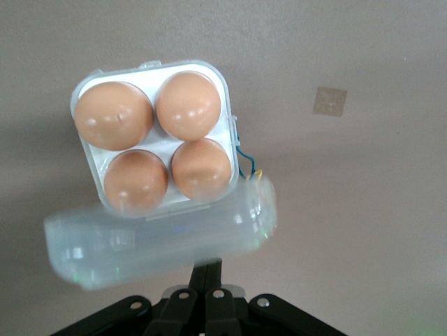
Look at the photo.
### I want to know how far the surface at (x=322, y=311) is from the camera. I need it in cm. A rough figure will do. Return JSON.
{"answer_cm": 33}

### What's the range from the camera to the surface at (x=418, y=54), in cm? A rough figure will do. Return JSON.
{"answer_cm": 25}

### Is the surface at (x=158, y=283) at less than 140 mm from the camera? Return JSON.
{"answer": false}

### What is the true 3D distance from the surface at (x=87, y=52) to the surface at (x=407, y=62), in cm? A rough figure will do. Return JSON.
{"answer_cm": 27}

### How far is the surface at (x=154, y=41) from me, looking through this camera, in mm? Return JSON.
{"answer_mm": 198}

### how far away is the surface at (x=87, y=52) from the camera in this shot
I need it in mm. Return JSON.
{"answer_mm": 192}

